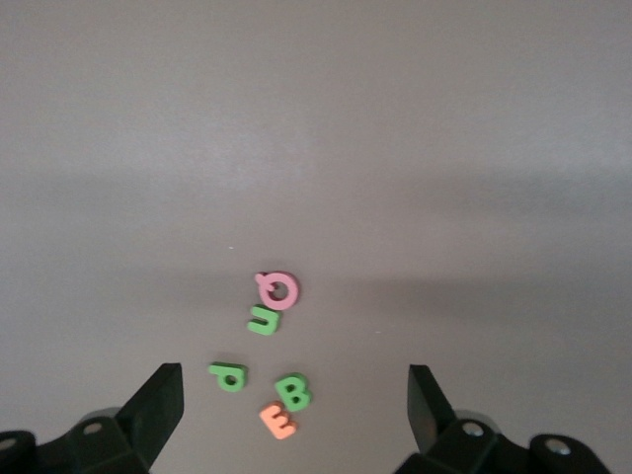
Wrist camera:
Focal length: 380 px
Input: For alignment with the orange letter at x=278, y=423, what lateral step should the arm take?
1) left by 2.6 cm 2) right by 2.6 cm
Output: 1
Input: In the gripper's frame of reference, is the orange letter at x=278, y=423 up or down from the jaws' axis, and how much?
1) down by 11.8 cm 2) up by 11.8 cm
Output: 1
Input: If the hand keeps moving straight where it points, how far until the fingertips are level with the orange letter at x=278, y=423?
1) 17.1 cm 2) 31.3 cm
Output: 1
